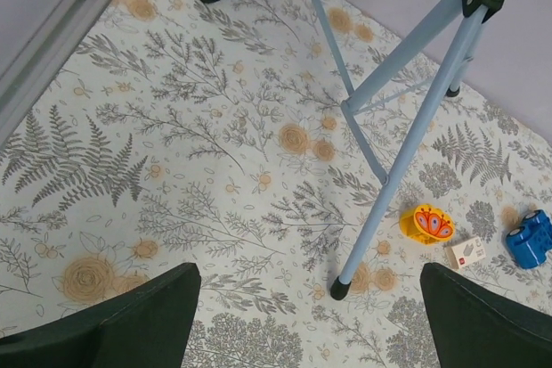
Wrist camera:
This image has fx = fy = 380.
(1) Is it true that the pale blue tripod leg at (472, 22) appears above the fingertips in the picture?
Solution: Yes
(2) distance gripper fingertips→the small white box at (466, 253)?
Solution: 419 mm
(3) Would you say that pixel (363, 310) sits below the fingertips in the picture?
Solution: Yes
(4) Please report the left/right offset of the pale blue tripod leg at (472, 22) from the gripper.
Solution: Right: 114 mm
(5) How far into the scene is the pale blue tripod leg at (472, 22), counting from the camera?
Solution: 275 mm
